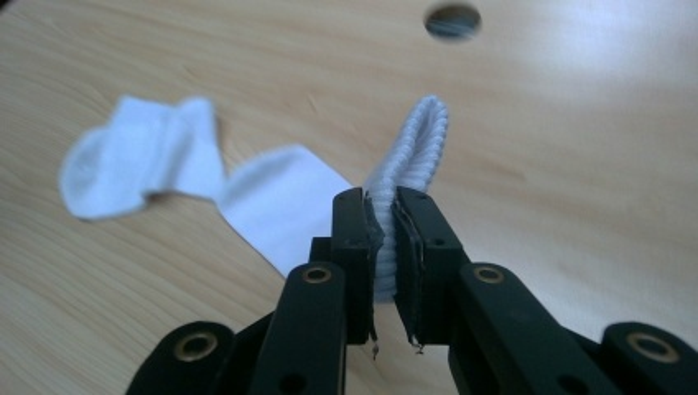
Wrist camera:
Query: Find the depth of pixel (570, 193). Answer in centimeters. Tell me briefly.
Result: About 24.0 cm from the camera.
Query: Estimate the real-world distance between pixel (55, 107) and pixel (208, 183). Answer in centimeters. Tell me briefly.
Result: 21.8 cm
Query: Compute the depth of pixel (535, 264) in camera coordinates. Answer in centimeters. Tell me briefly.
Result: Somewhere near 22.7 cm.
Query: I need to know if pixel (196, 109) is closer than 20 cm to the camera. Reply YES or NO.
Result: NO
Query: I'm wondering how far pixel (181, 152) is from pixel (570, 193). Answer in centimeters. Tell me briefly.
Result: roughly 29.8 cm
